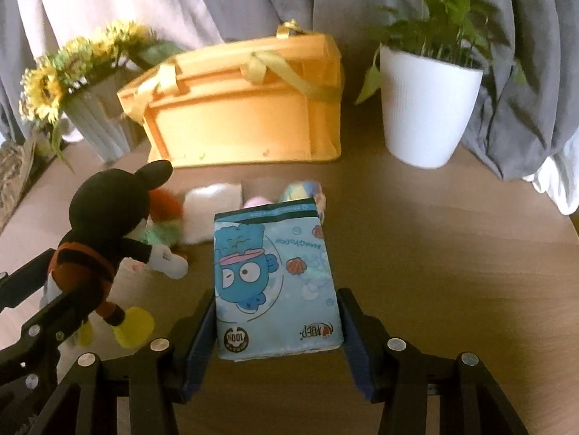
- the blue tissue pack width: 4.8 cm
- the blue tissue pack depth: 10.4 cm
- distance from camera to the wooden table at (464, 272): 21.2 cm
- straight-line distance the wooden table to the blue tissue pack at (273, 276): 21.9 cm
